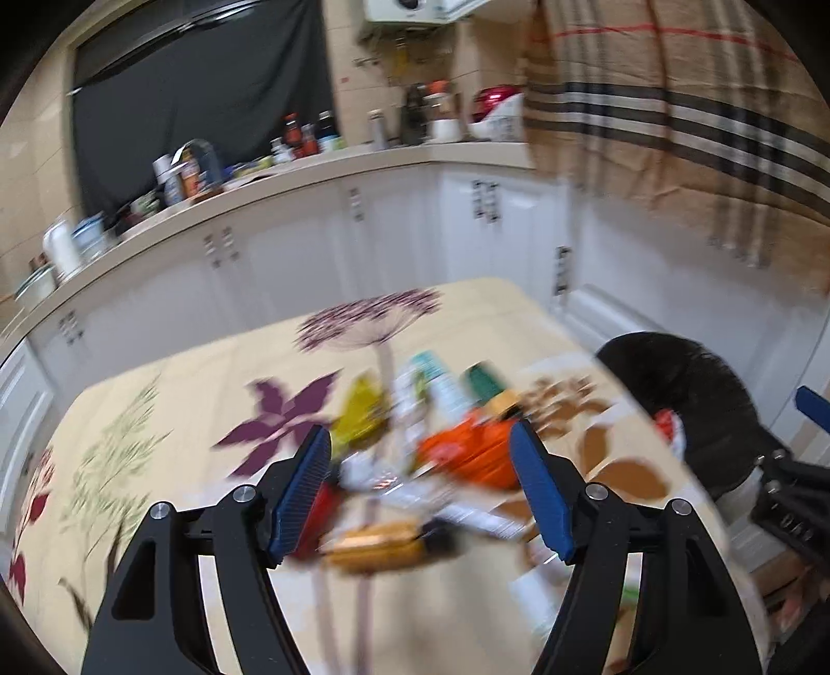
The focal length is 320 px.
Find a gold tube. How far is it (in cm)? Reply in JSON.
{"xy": [374, 545], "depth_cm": 13.9}
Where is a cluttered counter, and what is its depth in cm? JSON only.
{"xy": [291, 156], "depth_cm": 122.8}
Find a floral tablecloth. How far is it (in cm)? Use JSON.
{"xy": [208, 374], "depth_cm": 30.9}
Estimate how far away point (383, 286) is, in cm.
119.0
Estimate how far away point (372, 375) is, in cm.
27.8
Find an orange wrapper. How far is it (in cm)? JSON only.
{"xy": [467, 457], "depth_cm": 17.3}
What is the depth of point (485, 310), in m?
0.340
